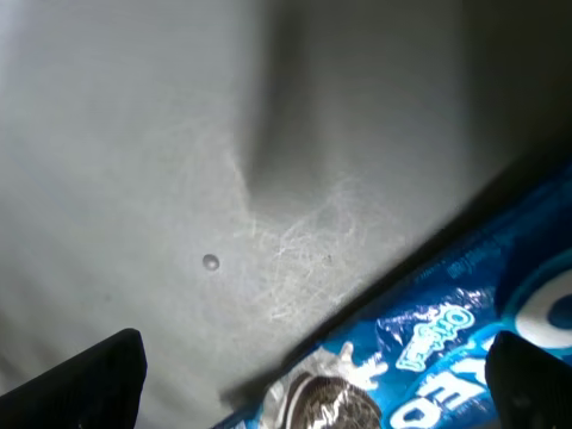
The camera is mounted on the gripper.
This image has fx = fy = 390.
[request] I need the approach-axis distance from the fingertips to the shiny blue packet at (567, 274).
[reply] 12 mm.
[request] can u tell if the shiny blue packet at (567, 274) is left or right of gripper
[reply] Hmm, right.
